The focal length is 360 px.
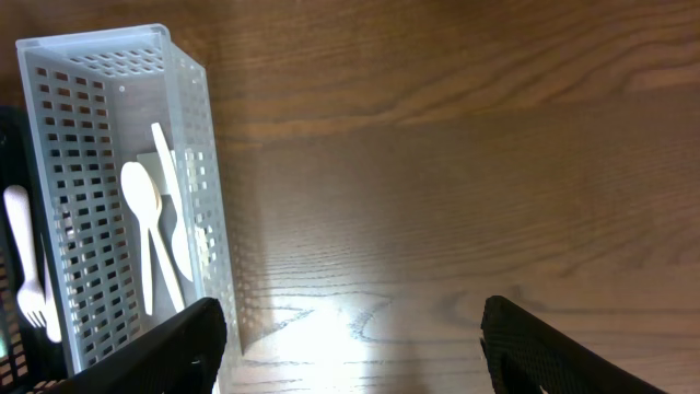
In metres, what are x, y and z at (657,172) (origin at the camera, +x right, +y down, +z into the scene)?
(0.309, -0.023, 0.349)

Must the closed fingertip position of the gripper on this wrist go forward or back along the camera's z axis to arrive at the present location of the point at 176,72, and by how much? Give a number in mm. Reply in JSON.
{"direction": "forward", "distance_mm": 192}

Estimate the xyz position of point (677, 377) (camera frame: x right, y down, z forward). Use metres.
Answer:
(0.346, 0.190, 0.369)

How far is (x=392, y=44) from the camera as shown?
349 millimetres

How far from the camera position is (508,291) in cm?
37.0

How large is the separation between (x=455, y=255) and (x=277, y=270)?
7.42 inches

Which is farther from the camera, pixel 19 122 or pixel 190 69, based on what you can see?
pixel 19 122

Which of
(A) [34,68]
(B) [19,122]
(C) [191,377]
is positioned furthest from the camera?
(B) [19,122]

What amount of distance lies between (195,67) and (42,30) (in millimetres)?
180

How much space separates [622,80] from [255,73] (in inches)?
14.25

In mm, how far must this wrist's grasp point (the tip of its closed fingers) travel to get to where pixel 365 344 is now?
316

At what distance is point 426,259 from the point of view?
37.1 cm

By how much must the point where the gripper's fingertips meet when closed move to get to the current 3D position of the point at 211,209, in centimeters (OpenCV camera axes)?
(-12.9, -2.1, 24.5)

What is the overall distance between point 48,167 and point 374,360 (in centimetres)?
35.5

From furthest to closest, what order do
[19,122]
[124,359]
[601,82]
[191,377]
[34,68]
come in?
[19,122] → [601,82] → [34,68] → [191,377] → [124,359]

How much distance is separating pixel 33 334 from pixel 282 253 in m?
0.285

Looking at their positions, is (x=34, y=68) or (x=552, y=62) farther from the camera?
(x=552, y=62)

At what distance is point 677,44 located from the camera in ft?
1.102

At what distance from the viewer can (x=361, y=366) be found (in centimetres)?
38.7

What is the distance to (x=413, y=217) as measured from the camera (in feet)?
1.203

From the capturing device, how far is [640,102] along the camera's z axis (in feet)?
1.126

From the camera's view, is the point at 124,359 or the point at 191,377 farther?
the point at 191,377

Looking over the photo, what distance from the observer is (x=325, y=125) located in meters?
0.361

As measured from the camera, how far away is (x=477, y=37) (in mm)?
345

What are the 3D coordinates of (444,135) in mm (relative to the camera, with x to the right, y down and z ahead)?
(98, -60, 356)

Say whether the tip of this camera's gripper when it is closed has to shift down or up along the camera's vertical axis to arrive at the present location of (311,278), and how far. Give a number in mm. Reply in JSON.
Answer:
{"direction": "down", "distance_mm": 54}

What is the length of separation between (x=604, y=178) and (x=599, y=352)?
0.184 metres
